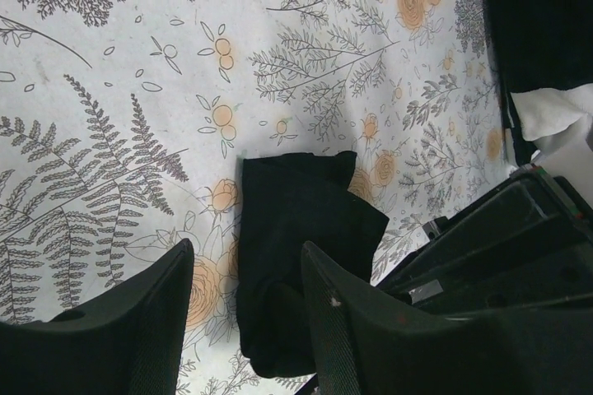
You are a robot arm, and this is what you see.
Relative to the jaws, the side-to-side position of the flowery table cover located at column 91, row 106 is 2.7 in to the left.
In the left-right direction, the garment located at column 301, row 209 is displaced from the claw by 1.2 in to the right.
